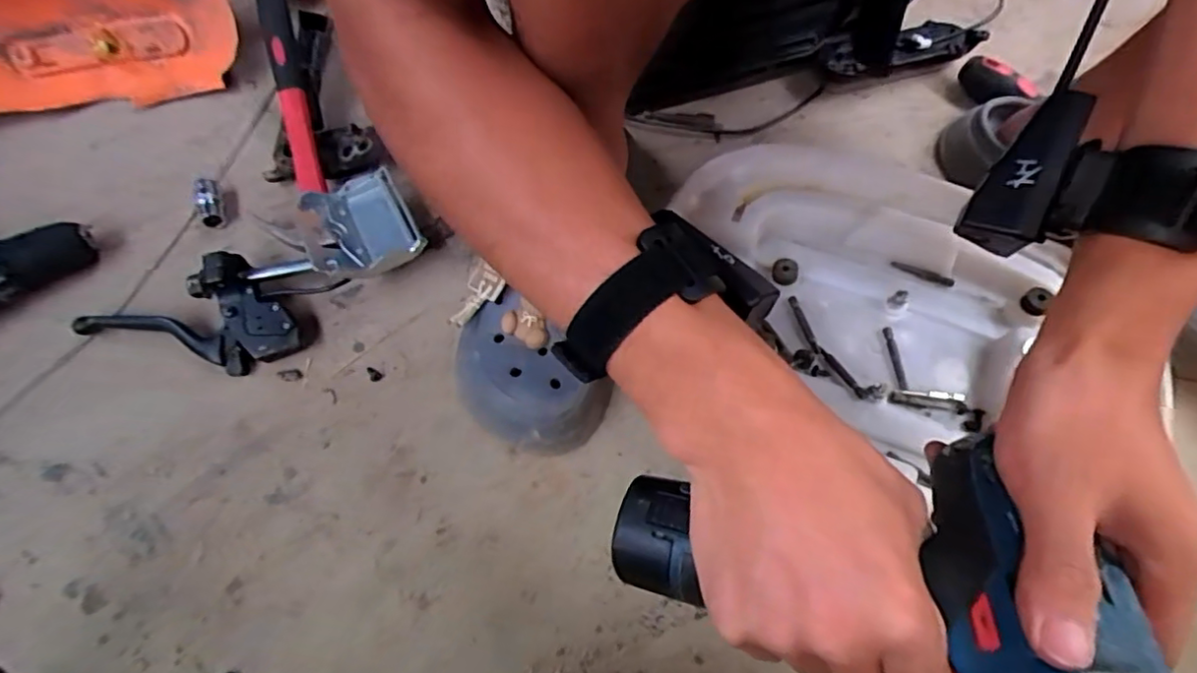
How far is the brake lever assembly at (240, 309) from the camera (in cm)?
45.8
